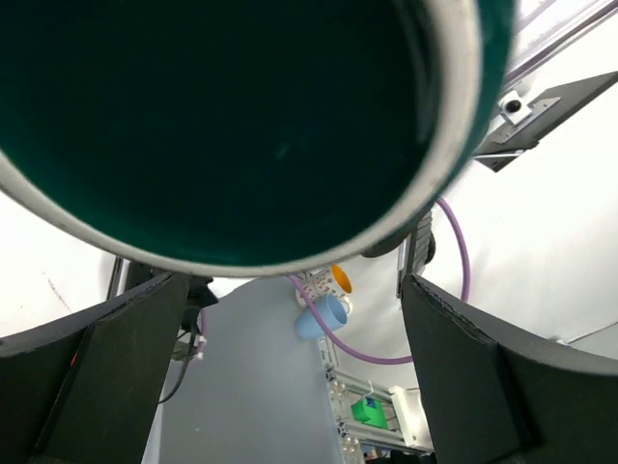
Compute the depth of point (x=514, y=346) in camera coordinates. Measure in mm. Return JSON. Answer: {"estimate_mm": 78}
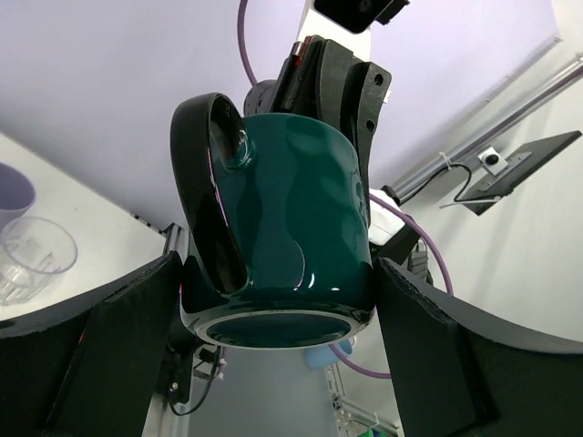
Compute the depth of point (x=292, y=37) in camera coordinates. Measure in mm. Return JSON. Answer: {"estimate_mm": 602}
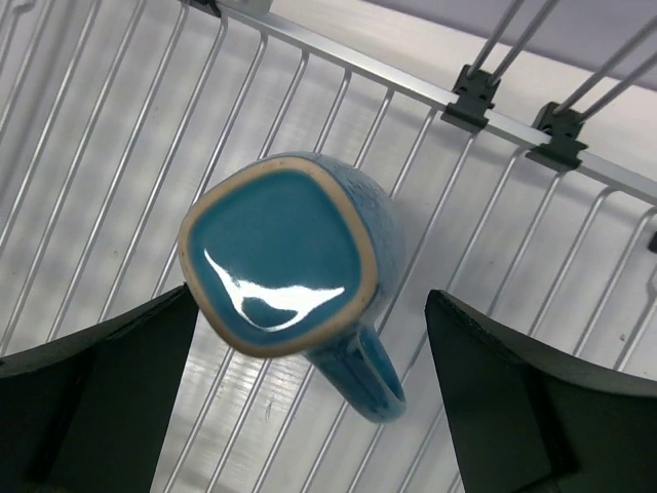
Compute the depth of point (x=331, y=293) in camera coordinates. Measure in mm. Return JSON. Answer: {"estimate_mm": 104}
